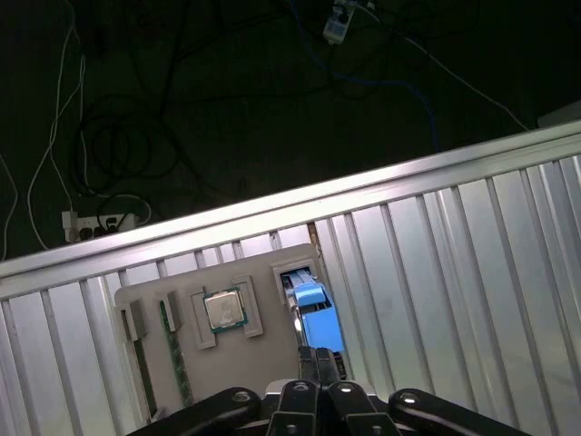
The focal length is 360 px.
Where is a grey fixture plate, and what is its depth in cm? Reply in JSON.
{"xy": [237, 364], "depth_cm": 35.8}
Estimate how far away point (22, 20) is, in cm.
119.4
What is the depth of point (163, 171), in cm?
119.0
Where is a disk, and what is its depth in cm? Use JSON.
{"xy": [313, 313], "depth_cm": 21.4}
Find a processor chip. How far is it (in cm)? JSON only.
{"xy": [224, 312], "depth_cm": 34.8}
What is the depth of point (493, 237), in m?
0.39
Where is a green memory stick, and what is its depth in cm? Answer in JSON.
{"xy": [179, 364], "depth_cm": 34.3}
